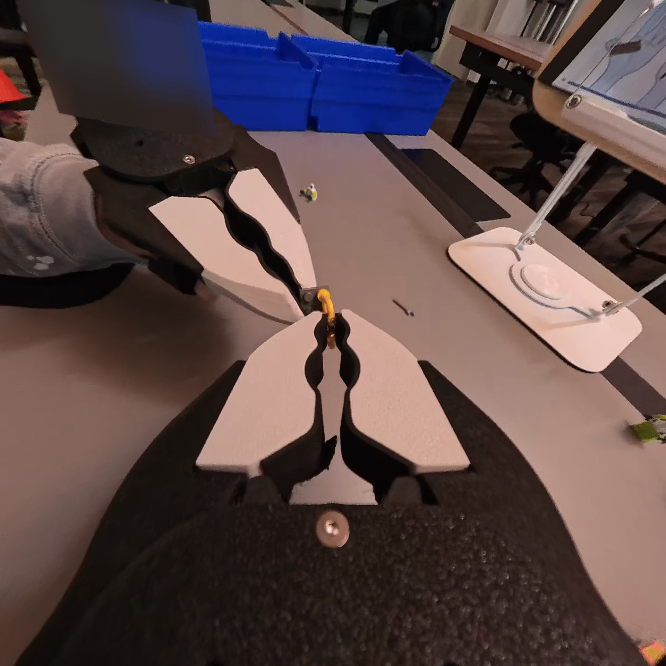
- camera to pixel x=412, y=282 distance pls
Use inches. Digits only.
= 13.5
- What distance is pixel x=385, y=280 from the camera at? Use inches. Digits only.
= 13.4
- Calculate the distance from pixel x=385, y=280 to pixel x=33, y=254. Use inches. Digits only.
= 12.4
- I want to know how far pixel x=302, y=155 is from the camera. Use inches. Digits only.
= 19.4
- Pixel x=241, y=257 is how far from the camera? Use inches. Digits only.
= 5.5
